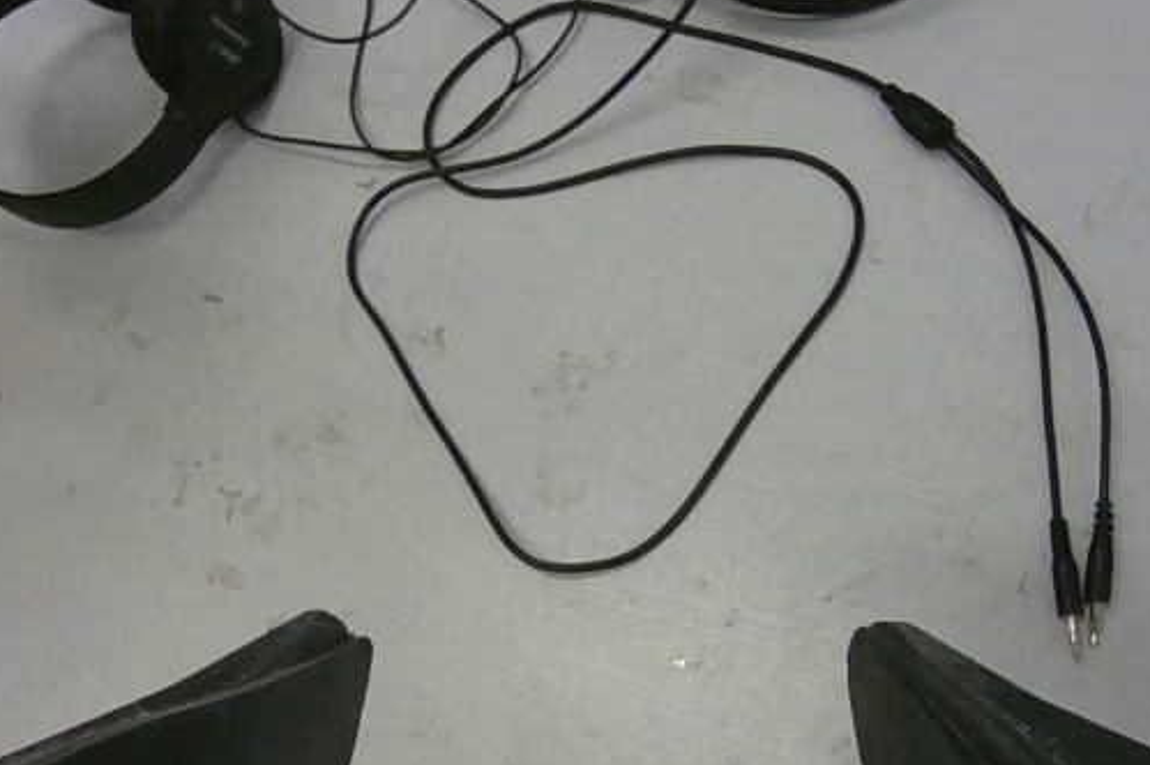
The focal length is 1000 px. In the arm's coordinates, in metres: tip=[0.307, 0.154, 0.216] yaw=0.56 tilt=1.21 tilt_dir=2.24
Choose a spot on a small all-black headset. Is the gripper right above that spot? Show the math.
Small all-black headset: at (203, 72)
Going straight down, the gripper lands at: (781, 757)
Offset right in the image ~ -0.252 m
Offset up in the image ~ 0.316 m
Image right, in the arm's axes = (cos(yaw), sin(yaw)) = (cos(0.56), sin(0.56)) = (0.847, 0.531)
Image up, in the arm's axes = (-sin(yaw), cos(yaw)) = (-0.531, 0.847)
Move = offset right * image right + offset up * image up = -0.252 * (0.847, 0.531) + 0.316 * (-0.531, 0.847) = (-0.381, 0.134) m
Target = tip + move = (0.307, 0.154) + (-0.381, 0.134) = (-0.074, 0.288) m
Distance to move = sqrt((-0.381)**2 + 0.134**2) = 0.404 m
Lined up (within 0.02 m)? 0.404 >= 0.02, so no
